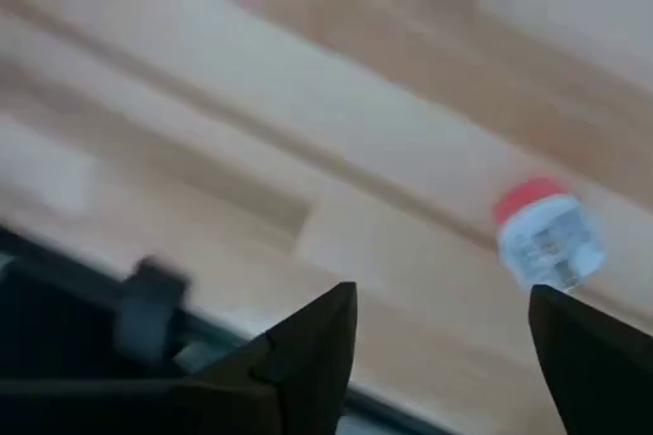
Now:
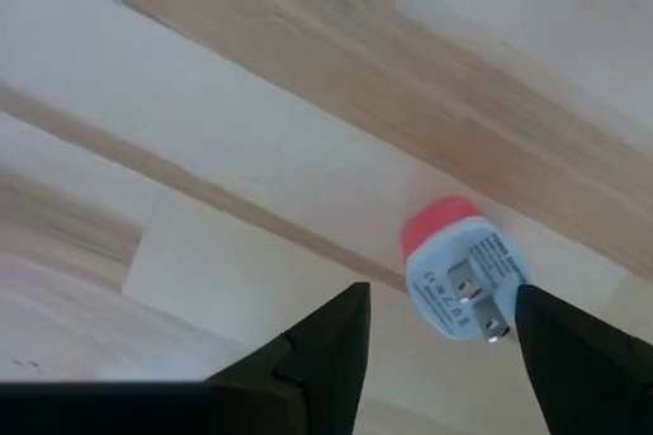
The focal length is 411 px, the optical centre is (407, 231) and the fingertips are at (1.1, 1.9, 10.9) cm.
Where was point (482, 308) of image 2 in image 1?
[562, 267]
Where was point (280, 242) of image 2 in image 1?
[405, 215]
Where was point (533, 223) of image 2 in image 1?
[617, 198]
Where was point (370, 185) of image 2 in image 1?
[473, 166]
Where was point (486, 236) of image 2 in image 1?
[568, 211]
